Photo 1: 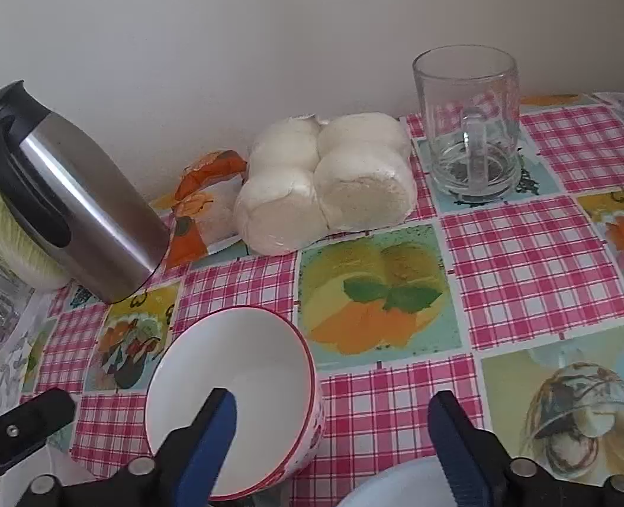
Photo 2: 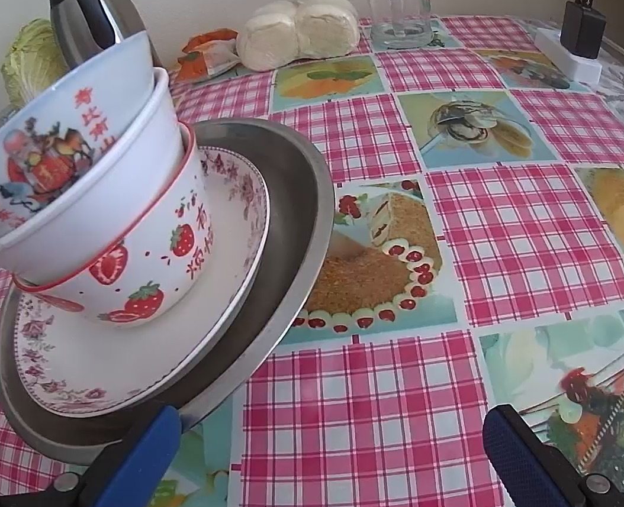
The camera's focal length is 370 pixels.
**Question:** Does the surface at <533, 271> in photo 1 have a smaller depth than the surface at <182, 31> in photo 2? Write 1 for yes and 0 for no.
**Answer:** 1

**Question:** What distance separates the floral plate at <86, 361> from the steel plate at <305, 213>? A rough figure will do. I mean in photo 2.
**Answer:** Approximately 14 cm.

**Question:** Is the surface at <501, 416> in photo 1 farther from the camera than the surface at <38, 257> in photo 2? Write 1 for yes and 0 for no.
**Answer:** 1

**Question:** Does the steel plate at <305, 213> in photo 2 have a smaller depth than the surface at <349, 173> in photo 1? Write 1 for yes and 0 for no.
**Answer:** 1

